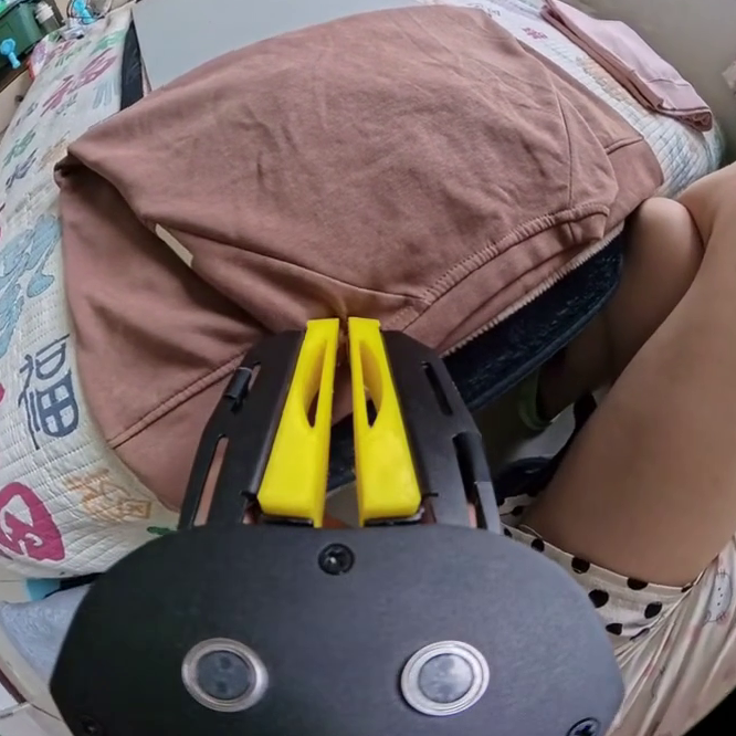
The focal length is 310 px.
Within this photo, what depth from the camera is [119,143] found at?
204mm

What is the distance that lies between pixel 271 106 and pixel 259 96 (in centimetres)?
2.3

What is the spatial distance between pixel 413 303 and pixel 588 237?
7.30 inches

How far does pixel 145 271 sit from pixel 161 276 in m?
0.022

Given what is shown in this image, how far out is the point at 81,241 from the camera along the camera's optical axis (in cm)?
21.5

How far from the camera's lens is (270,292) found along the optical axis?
18.7cm

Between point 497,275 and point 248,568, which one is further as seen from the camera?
point 497,275

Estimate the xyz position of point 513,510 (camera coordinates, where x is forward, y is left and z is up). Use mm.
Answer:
(428, -221, -222)

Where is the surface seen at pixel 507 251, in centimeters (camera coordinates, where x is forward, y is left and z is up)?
(20.9, -10.7, 8.4)

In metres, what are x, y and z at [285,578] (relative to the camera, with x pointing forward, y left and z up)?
(0.050, 0.014, -0.039)

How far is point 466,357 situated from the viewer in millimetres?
224

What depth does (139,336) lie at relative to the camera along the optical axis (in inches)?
7.55

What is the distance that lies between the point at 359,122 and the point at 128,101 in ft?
1.340

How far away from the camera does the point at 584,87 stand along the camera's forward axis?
275 millimetres

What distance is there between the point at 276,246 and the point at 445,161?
145 mm

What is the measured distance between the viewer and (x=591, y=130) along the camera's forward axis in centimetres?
23.6

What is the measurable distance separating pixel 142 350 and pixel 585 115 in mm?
532

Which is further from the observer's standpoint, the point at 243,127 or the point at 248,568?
the point at 243,127

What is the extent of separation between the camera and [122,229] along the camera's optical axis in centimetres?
21.5

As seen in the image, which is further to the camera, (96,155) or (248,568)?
(96,155)

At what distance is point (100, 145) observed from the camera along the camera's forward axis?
0.668ft
